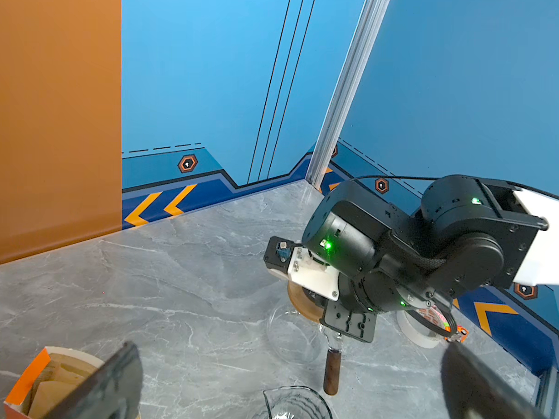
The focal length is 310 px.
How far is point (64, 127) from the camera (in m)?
0.481
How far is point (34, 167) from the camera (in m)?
0.481
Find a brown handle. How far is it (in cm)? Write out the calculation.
Position in the image: (333, 355)
Edge pixels: (330, 395), (334, 349)
Span in the image = √((334 − 330)² + (395 − 349)²) = 46 px
Physical span ≈ 6.7 cm
Distance = focal length × physical span / span in the image = 310 × 6.7 / 46 = 45.2 cm
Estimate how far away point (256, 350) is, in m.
0.509
